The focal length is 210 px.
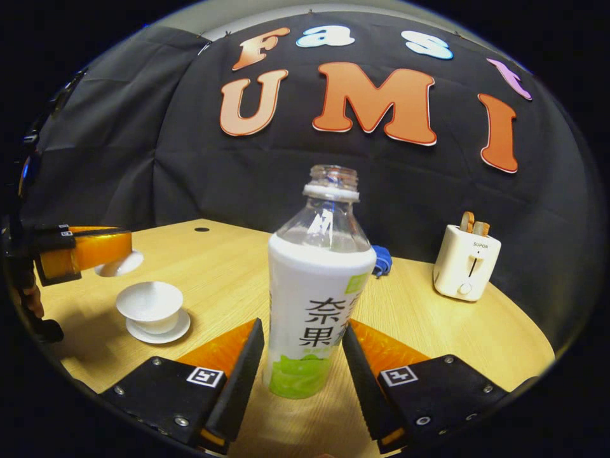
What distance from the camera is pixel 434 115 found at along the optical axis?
36.0 centimetres

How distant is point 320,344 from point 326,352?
0.01 meters

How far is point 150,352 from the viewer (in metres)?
0.14

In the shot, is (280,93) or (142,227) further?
(142,227)

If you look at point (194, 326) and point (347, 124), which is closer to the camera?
point (194, 326)

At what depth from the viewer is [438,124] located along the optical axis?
0.36 m

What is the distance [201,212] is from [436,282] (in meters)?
0.79

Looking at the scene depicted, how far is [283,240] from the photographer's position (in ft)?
0.30

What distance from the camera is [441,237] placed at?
1.487ft

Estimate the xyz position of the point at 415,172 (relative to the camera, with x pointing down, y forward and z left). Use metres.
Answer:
(-0.159, 0.432, -0.274)

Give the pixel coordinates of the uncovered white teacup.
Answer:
[149, 304]

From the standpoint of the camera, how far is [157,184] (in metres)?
0.77

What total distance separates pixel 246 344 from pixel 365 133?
529mm

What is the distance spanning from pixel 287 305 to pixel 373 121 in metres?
0.52

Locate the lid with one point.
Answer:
(119, 264)

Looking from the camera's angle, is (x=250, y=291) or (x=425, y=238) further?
(x=425, y=238)

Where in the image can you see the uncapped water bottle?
[318, 299]

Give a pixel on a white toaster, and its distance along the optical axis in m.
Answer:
(466, 262), 0.287 m

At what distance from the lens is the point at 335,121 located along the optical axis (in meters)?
0.46

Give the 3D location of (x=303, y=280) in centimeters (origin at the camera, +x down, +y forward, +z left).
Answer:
(2.6, 8.7, 0.1)

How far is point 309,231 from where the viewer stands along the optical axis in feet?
0.30
